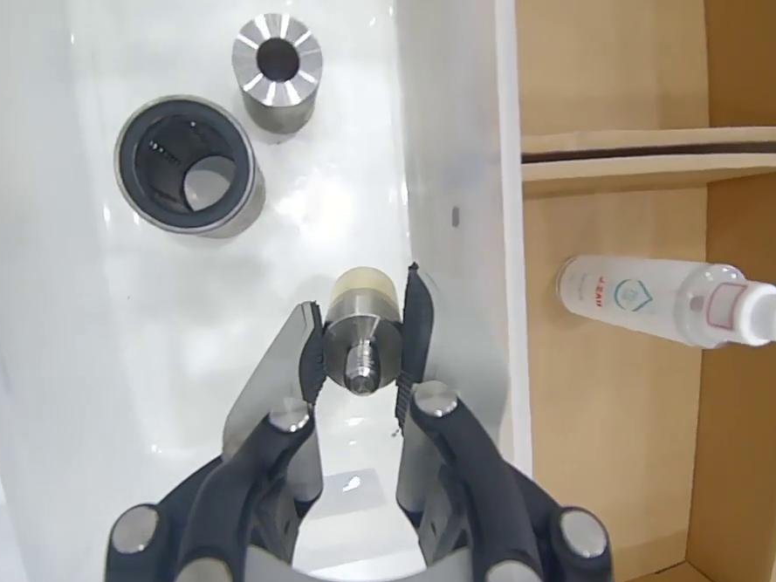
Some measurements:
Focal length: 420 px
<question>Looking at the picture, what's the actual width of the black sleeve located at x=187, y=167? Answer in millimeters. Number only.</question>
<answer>53</answer>
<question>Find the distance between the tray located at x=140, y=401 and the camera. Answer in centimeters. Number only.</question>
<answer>23.3</answer>
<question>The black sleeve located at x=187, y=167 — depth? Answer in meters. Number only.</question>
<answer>0.212</answer>
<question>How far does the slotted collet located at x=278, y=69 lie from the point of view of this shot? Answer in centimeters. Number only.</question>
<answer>17.6</answer>
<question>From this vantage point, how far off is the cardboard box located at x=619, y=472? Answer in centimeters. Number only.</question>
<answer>30.4</answer>
